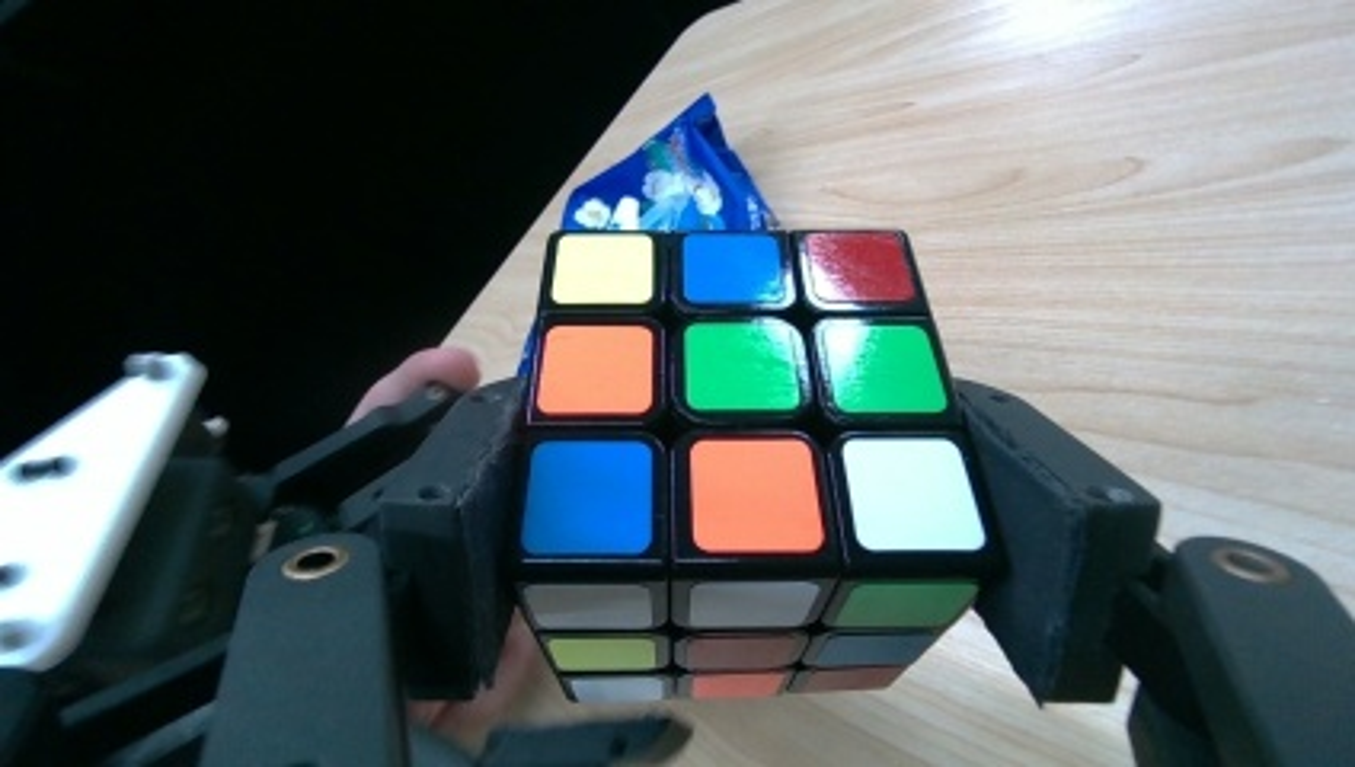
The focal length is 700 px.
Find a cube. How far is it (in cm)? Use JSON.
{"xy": [743, 464], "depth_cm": 8.5}
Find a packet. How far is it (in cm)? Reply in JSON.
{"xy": [672, 183], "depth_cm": 37.8}
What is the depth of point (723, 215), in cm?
35.4
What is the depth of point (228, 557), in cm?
15.2
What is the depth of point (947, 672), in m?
0.183
